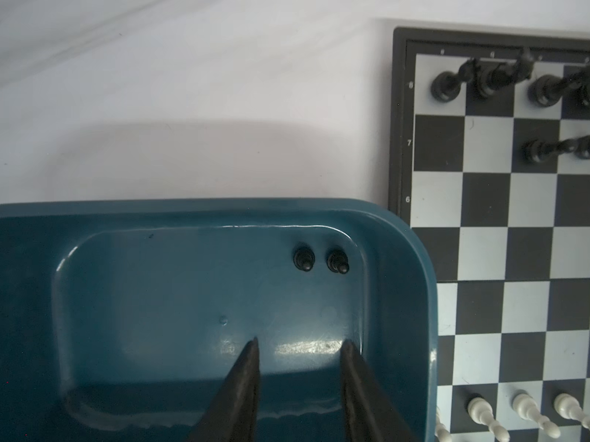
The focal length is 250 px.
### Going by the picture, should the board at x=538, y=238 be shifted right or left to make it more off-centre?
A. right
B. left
A.

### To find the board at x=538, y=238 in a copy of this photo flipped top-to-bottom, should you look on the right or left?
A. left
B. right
B.

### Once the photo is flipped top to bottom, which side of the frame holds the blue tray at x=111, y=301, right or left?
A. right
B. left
B.

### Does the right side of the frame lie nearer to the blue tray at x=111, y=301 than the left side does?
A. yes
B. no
B.

